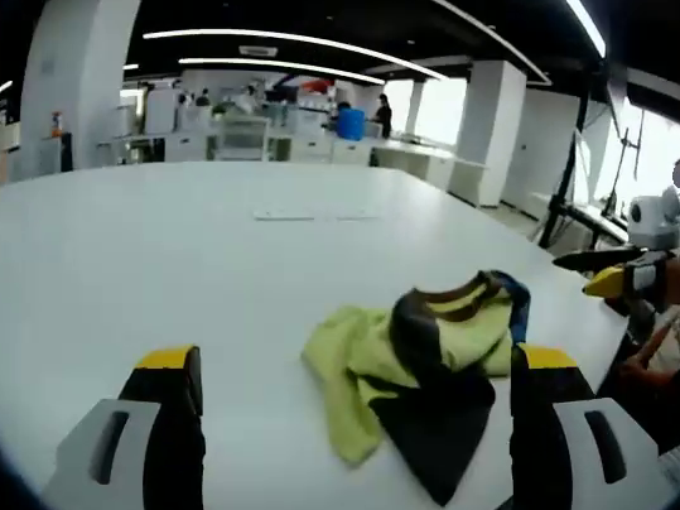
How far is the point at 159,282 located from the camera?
311 mm

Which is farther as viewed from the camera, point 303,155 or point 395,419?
point 303,155

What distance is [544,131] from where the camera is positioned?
321.9cm

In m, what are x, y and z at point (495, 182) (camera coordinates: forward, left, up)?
(3.722, -2.523, 1.155)

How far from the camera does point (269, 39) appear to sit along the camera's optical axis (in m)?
3.871

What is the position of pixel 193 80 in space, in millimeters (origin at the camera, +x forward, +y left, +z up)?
(4544, 3497, 3948)

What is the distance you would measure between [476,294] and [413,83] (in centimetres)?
627.3

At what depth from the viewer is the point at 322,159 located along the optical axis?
2.387m

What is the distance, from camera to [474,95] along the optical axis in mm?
3359

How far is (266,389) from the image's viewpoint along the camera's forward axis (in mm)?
213

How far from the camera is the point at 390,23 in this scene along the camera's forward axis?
284.9cm

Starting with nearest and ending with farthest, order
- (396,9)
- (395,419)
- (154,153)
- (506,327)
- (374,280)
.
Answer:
1. (395,419)
2. (506,327)
3. (374,280)
4. (154,153)
5. (396,9)

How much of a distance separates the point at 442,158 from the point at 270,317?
312.6 cm

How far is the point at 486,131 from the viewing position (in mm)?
3337

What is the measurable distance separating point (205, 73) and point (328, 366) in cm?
681.7

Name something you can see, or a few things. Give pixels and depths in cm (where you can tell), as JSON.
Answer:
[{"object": "white table", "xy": [194, 269], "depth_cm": 35.3}, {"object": "tripod", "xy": [572, 181]}, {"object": "crumpled garment", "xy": [427, 375], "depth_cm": 21.3}]

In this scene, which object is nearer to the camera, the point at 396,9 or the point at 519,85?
the point at 396,9

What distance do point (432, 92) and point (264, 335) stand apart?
6.065 metres
